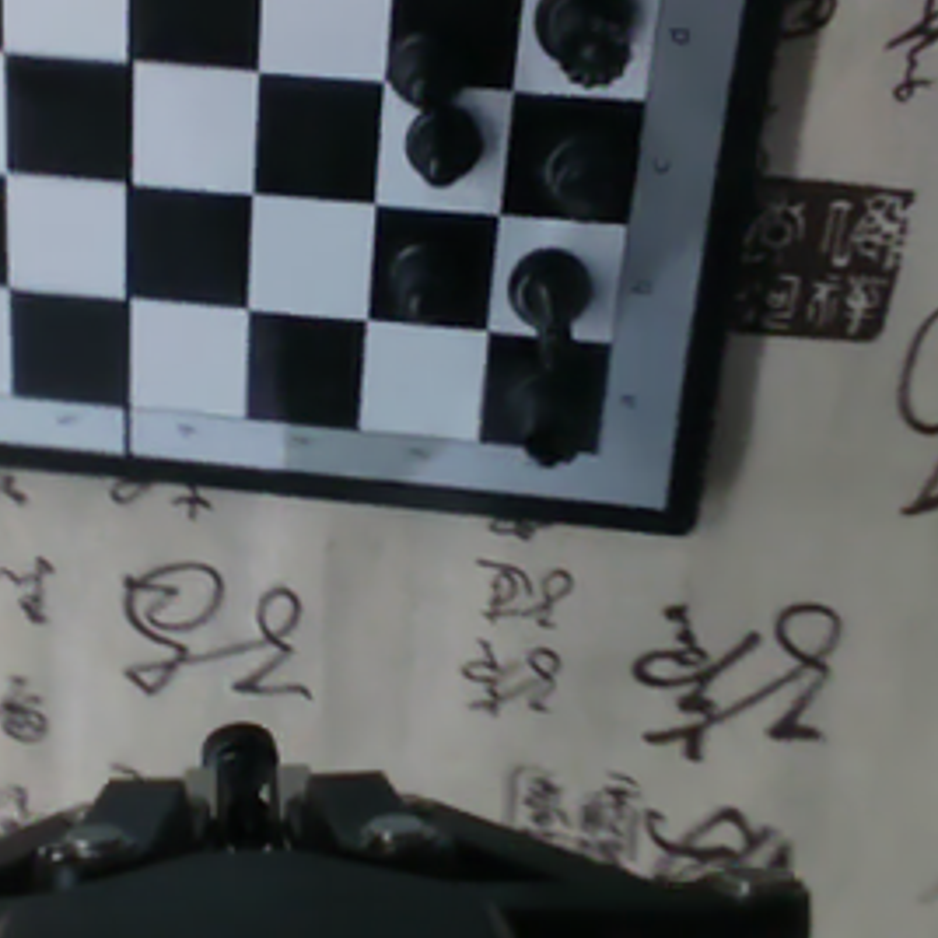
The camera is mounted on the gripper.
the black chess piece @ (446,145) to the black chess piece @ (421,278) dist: 23 mm
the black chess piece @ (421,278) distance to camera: 273 mm
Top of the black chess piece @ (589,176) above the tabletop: 36 mm
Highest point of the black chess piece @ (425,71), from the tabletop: 27 mm
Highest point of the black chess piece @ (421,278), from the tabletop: 32 mm
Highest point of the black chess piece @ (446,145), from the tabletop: 32 mm
